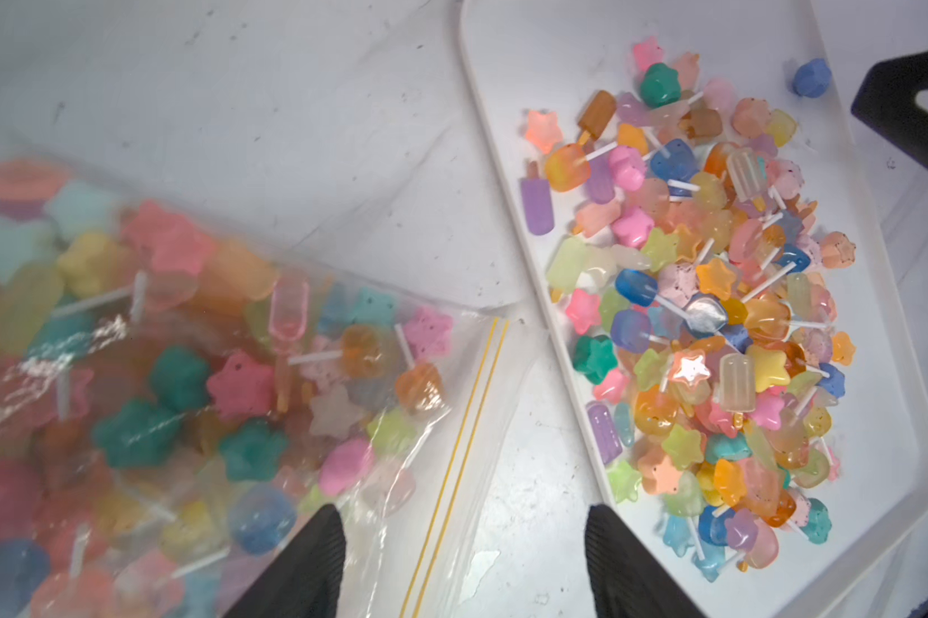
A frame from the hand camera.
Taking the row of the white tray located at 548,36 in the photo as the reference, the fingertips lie below it.
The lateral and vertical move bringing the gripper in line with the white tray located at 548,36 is 4 cm right and 12 cm up.
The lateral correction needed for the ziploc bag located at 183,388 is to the left.
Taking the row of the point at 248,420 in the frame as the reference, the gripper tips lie below it.
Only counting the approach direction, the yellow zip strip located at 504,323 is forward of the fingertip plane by 11 cm.
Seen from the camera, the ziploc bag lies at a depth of 14 cm.
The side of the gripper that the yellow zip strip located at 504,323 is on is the right.
